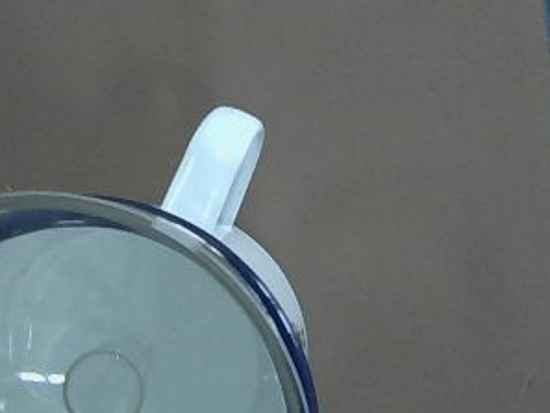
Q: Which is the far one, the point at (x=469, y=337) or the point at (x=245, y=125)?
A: The point at (x=469, y=337).
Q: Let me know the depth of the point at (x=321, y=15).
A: 0.291 metres.
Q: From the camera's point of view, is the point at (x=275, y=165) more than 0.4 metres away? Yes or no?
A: No.
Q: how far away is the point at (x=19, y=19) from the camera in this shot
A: 0.298 metres.
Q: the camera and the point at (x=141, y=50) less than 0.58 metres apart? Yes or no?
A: Yes.
